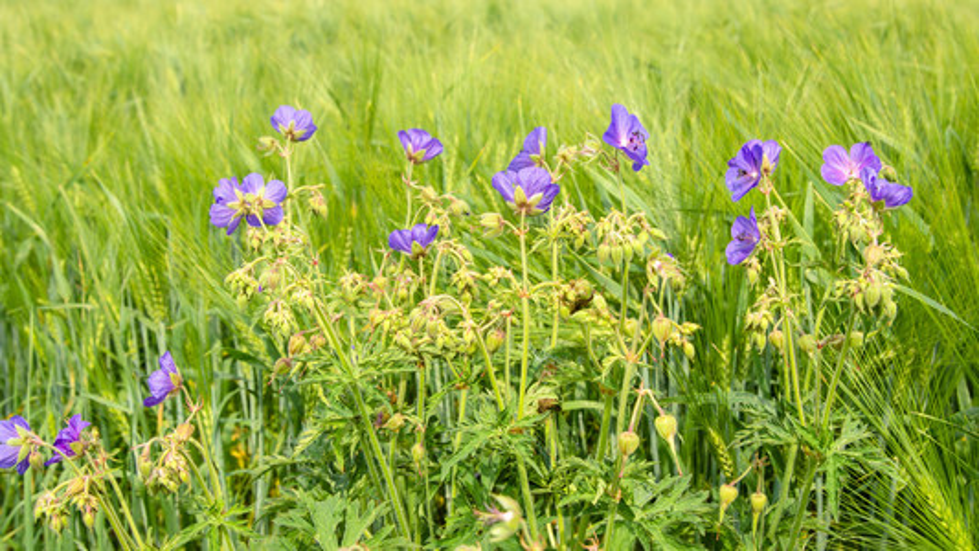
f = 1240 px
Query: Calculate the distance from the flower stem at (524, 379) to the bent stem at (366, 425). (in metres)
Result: 0.085 m
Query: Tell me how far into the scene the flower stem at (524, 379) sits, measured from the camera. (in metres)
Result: 0.608 m
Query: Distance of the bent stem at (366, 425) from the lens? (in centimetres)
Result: 62.7 cm
